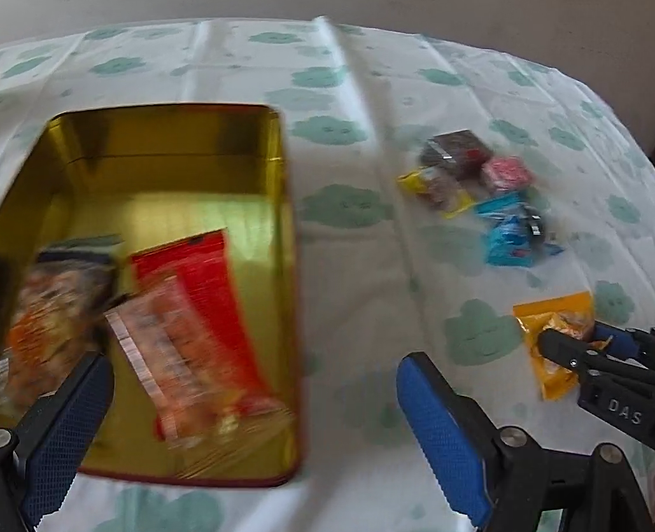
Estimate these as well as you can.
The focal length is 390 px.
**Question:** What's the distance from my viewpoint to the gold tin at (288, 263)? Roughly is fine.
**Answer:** 19 cm

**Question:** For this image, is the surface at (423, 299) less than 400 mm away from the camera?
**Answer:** Yes

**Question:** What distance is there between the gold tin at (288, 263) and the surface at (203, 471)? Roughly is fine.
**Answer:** 11 cm

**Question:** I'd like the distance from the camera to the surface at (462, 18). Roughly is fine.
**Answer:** 108 cm

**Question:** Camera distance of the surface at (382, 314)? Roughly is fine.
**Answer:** 24 cm

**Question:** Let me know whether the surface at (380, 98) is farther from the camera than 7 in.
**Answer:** Yes

